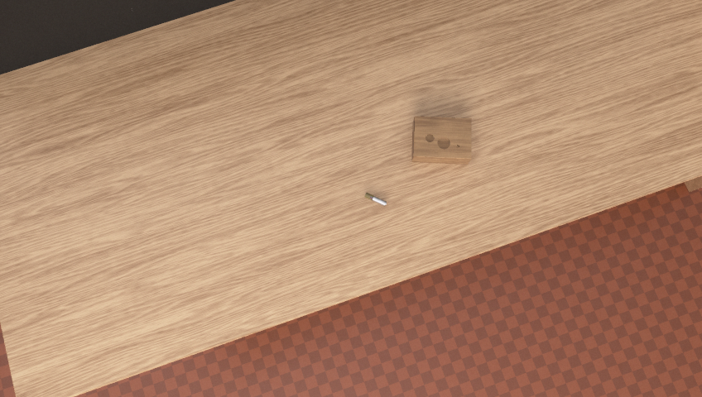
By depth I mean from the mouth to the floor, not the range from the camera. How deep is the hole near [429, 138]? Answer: 7mm
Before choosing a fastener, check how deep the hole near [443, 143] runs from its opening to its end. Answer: 8mm
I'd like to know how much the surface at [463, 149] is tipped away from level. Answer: 0 degrees
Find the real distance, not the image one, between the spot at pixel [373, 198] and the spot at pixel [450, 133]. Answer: 195mm
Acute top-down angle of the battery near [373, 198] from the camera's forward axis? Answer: 61 degrees
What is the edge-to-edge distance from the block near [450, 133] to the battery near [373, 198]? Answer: 96mm
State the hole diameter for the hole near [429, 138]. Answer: 17mm
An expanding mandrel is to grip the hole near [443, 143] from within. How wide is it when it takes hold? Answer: 24mm
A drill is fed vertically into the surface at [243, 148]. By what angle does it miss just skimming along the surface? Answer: 90 degrees
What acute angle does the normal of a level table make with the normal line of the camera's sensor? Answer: 12 degrees
